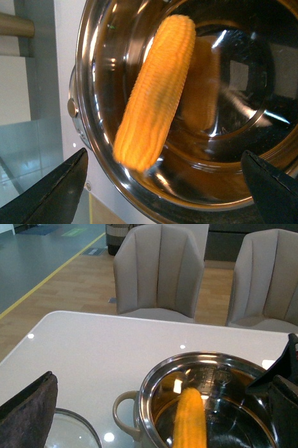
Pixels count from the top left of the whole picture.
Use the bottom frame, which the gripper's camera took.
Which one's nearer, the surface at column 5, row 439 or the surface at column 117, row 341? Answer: the surface at column 5, row 439
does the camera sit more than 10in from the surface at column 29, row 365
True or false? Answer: true
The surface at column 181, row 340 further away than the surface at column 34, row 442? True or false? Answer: true
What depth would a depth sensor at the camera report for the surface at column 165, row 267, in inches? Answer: 55.8in
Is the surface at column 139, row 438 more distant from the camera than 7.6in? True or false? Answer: true
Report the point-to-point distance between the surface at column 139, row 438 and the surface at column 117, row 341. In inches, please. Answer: 16.6in
